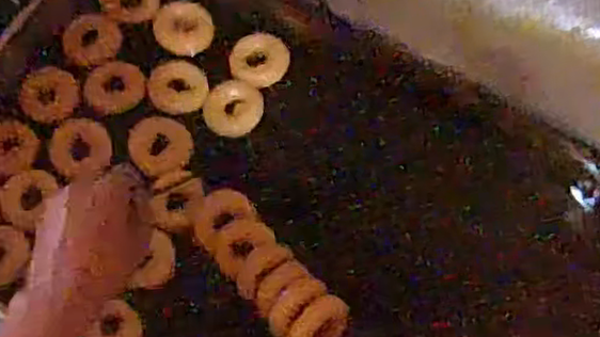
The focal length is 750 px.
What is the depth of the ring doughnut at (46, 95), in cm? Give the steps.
Endpoints: (18, 96), (80, 96)
Physical span ~ 7.2 cm
Span in the image = 80 - 18 = 62 px
Depth = focal length * physical span / span in the image = 750 * 7.2 / 62 = 87.1 cm
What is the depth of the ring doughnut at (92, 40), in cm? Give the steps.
Endpoints: (61, 40), (122, 40)
Physical span ~ 7.4 cm
Span in the image = 122 - 61 = 61 px
Depth = focal length * physical span / span in the image = 750 * 7.4 / 61 = 91.0 cm
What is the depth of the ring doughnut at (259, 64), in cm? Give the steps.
Endpoints: (228, 60), (290, 60)
Physical span ~ 7.5 cm
Span in the image = 290 - 228 = 62 px
Depth = focal length * physical span / span in the image = 750 * 7.5 / 62 = 90.7 cm
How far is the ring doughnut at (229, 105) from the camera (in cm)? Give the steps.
Endpoints: (202, 108), (264, 108)
Physical span ~ 7.5 cm
Span in the image = 264 - 202 = 62 px
Depth = focal length * physical span / span in the image = 750 * 7.5 / 62 = 90.7 cm
